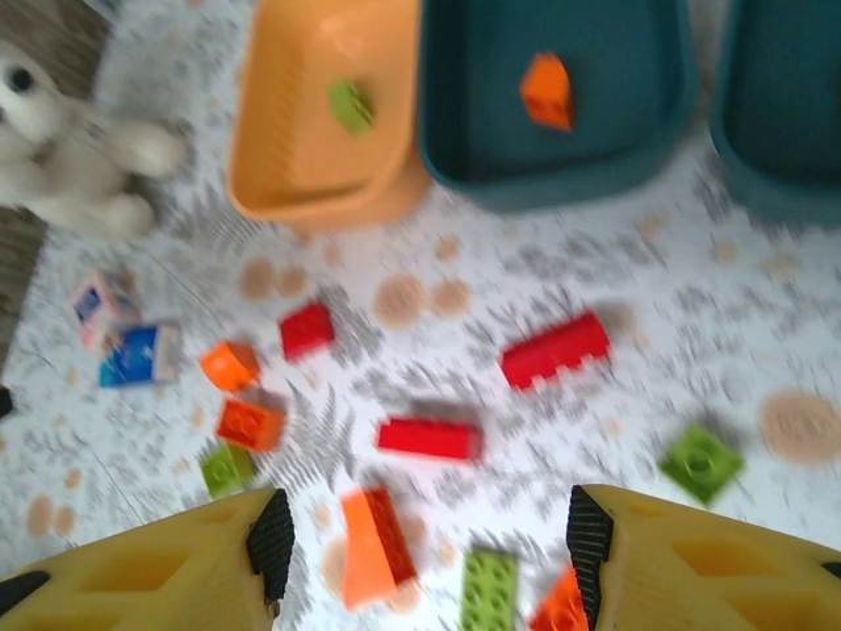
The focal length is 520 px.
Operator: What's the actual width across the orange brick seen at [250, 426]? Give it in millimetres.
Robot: Something like 33 millimetres.
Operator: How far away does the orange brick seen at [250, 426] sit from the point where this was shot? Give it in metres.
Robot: It's roughly 0.396 metres from the lens.
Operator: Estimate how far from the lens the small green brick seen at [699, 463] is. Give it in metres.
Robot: 0.266 metres, roughly.
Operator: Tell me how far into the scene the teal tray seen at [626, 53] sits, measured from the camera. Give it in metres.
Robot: Its depth is about 0.357 metres.
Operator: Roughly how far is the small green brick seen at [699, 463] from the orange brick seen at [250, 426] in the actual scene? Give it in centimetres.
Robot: About 30.8 centimetres apart.
